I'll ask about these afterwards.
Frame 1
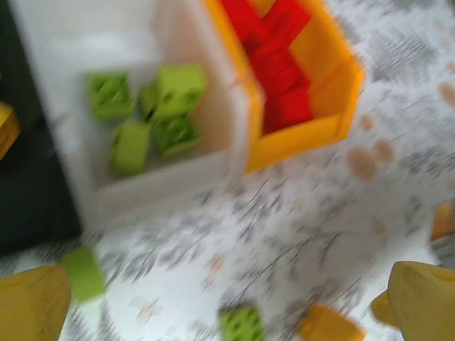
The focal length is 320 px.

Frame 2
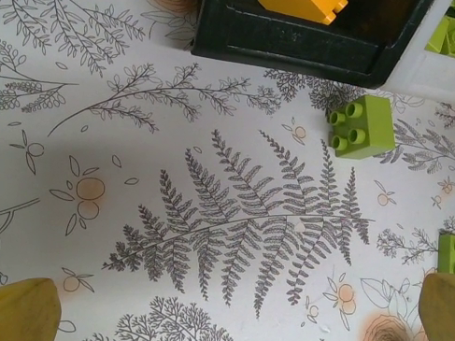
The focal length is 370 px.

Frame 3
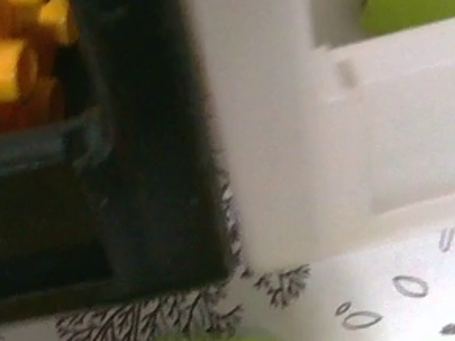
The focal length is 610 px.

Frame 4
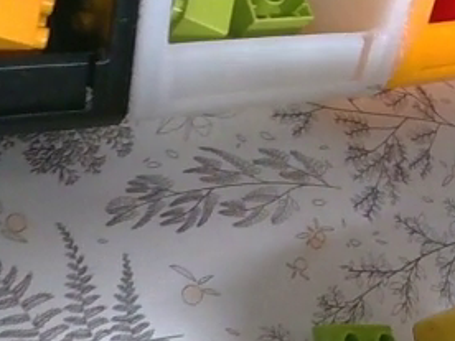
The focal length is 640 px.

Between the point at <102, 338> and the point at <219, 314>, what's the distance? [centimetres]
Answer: 4.9 cm
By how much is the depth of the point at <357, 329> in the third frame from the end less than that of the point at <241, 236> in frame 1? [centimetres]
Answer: 5.7 cm
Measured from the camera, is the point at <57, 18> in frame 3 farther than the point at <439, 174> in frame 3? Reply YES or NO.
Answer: YES
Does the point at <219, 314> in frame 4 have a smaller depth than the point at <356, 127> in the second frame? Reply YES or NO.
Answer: NO
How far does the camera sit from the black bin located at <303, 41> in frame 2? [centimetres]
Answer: 18.8 cm
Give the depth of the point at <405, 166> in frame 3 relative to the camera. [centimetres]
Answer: 7.0 cm
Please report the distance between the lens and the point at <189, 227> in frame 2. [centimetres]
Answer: 18.9 cm
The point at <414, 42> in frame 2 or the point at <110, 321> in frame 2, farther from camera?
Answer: the point at <414, 42> in frame 2
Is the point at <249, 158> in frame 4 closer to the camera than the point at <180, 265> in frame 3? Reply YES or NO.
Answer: NO
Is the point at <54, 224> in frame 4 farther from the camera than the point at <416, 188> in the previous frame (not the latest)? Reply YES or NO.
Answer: YES
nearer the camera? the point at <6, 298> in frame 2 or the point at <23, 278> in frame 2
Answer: the point at <6, 298> in frame 2
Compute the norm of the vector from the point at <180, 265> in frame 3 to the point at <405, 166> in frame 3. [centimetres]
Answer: 2.8 cm
